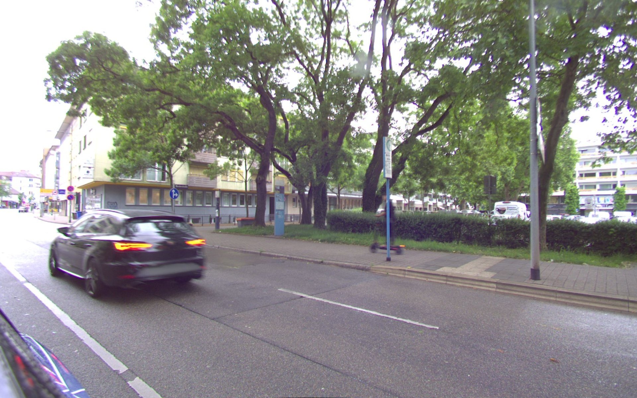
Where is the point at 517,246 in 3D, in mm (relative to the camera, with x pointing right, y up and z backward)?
(7453, -1727, -12113)

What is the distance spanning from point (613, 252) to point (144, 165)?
87.9ft

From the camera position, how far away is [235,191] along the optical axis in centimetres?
4277

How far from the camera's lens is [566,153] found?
4726cm

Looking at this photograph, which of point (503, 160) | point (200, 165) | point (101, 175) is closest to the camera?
point (503, 160)

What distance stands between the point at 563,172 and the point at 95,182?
59.9 metres

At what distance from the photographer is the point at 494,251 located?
10.7 metres

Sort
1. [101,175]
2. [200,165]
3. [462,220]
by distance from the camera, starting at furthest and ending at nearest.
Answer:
1. [200,165]
2. [101,175]
3. [462,220]

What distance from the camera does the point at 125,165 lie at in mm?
24788

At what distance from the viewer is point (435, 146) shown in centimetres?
1997

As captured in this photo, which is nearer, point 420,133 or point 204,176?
point 420,133

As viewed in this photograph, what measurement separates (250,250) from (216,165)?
23416 millimetres

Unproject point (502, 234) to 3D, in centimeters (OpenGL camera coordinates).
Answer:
(687, -129, -1203)

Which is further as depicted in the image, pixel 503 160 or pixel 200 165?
pixel 200 165

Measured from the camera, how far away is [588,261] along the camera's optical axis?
8489 millimetres

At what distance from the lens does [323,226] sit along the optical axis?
2043 centimetres

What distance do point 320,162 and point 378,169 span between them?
3716 millimetres

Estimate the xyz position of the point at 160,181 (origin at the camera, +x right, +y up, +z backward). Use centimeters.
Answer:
(-1645, 170, -3550)

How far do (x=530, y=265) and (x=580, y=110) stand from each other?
12.3m

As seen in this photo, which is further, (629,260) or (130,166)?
(130,166)

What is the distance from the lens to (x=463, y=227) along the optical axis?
13770 mm

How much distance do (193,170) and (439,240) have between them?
104ft

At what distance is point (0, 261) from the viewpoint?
899 cm
